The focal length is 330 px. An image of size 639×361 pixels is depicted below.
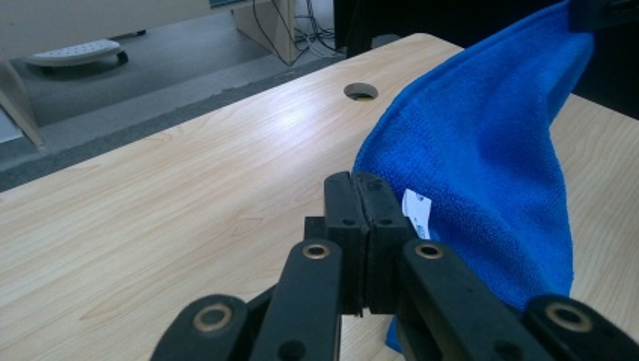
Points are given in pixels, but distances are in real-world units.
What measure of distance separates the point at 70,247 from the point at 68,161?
112.6 centimetres

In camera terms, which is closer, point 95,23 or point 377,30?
point 95,23

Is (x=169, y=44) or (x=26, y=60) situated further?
(x=169, y=44)

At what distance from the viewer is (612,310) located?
0.259 m

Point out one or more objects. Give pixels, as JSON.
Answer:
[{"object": "small white label", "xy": [418, 211]}]

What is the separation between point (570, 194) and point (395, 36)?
1561 mm

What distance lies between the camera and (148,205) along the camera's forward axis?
319 mm

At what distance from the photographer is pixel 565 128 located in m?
0.424

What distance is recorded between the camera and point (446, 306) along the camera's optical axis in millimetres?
56

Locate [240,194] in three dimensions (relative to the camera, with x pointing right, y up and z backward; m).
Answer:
(-0.080, -0.014, -0.331)

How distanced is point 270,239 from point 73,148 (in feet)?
4.227

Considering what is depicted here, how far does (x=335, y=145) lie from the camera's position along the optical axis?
38.7 centimetres

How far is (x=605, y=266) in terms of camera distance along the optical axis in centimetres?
28.5

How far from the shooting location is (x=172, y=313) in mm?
247

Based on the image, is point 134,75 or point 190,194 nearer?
point 190,194

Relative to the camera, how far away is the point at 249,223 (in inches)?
12.09

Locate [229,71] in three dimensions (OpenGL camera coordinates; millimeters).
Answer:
(-451, 547, -1631)

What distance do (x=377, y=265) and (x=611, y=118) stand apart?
0.542 metres
